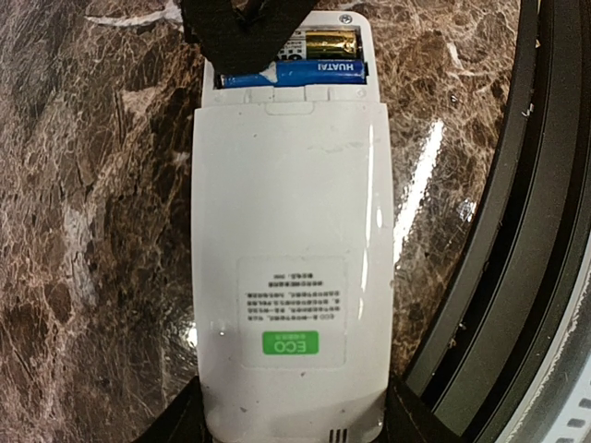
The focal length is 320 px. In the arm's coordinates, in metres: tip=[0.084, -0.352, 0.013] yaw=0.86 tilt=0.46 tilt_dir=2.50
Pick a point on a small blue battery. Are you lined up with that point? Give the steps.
Small blue battery: pixel (282, 74)
Where the gripper would land: (295, 390)
Error right in the picture ≈ -0.001 m
Error up in the picture ≈ 0.095 m
Picture right, in the arm's axes = (cos(yaw), sin(yaw)) = (cos(0.86), sin(0.86)) = (0.652, 0.758)
Picture up, in the arm's axes = (-sin(yaw), cos(yaw)) = (-0.758, 0.652)
Move = error right × picture right + error up × picture up = -0.001 × (0.652, 0.758) + 0.095 × (-0.758, 0.652) = (-0.073, 0.061) m
Goal = tip + move = (0.084, -0.352) + (-0.073, 0.061) = (0.011, -0.291) m
Length of the move = √((-0.073)² + 0.061²) = 0.095 m
Lined up (within 0.02 m)? 0.095 ≥ 0.02, so no
